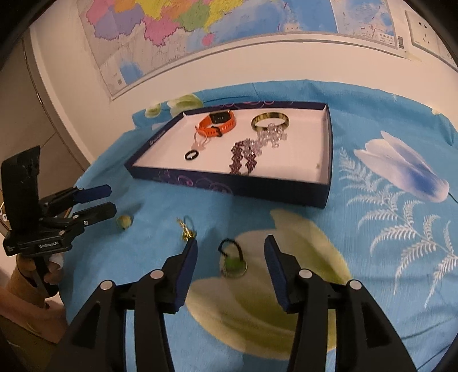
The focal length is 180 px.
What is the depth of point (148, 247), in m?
0.171
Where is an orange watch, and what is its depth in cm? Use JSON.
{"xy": [221, 116], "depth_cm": 29.8}
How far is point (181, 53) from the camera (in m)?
0.319
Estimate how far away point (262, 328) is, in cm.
9.6
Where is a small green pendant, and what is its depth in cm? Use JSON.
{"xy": [234, 267], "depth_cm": 13.4}
